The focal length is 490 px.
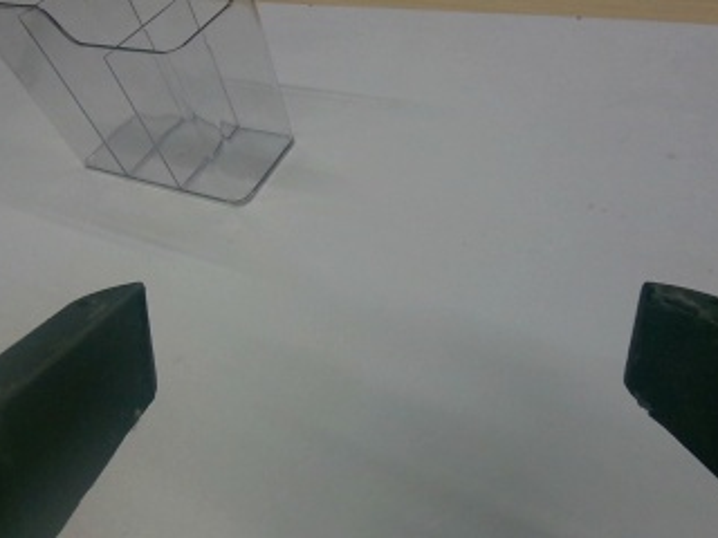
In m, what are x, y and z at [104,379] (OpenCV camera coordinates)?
(-0.039, 0.017, 0.072)

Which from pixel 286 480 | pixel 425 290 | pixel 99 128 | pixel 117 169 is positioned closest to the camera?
pixel 286 480

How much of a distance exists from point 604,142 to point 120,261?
249 millimetres

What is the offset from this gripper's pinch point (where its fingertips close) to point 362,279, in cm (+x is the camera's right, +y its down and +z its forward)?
(-0.4, -0.2, 10.1)

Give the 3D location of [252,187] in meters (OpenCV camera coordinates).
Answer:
(-0.057, -0.044, 0.260)

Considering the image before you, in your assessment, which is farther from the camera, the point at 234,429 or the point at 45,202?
the point at 45,202

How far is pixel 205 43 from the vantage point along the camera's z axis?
20.2 cm

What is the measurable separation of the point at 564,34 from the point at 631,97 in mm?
73

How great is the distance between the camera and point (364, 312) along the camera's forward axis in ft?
0.666

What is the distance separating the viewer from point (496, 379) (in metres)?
0.178

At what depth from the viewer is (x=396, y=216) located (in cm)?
23.4

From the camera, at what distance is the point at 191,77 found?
209 mm

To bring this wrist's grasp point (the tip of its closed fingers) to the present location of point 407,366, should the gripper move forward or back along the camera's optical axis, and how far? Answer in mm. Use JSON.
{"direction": "forward", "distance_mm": 73}

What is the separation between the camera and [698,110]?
0.248 metres

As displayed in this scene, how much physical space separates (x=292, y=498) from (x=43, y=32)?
21.8 centimetres

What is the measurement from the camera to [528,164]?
0.795 feet

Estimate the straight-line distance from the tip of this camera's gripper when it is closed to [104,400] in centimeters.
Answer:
6.1

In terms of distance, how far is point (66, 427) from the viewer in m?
0.064

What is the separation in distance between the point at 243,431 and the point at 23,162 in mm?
256

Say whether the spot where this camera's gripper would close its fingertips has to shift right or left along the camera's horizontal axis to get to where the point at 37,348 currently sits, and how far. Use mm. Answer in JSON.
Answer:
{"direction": "left", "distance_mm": 49}

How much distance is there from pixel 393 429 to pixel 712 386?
0.113 metres

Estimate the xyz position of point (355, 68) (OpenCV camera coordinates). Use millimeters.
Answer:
(-2, -132, 320)

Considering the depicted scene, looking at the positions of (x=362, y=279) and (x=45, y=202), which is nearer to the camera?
(x=362, y=279)

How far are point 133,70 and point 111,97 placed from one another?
30mm

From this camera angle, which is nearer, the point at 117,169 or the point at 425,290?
the point at 425,290

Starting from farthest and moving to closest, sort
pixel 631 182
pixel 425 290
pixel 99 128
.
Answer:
pixel 99 128 > pixel 631 182 > pixel 425 290

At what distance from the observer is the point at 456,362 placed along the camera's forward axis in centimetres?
18.4
